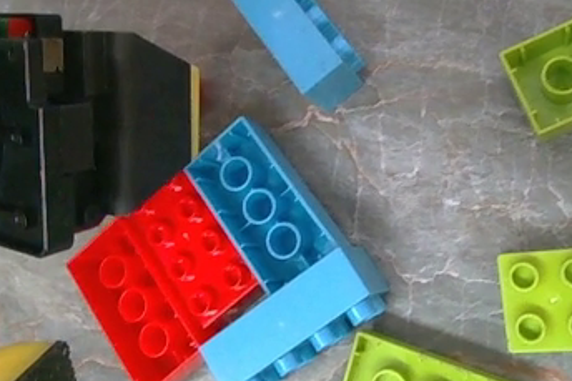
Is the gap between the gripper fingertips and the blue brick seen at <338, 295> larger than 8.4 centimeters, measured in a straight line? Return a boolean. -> True
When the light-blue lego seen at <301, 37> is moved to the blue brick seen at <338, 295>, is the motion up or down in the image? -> down
